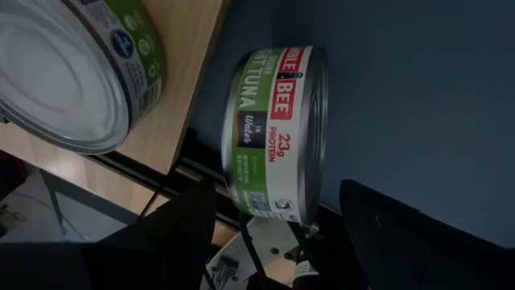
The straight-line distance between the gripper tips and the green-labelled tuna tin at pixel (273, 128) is 3.0 centimetres.
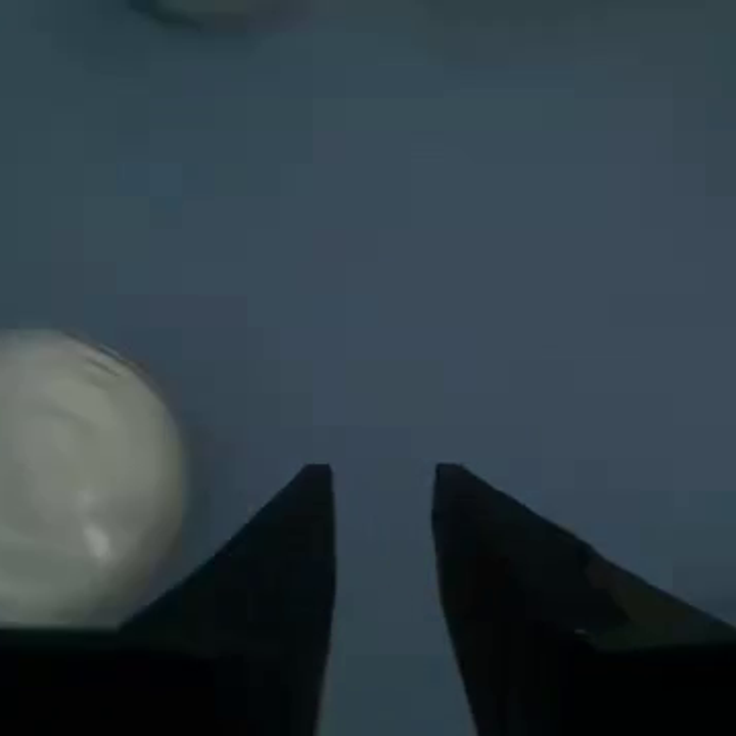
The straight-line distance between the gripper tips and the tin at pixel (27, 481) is 12.3 centimetres.
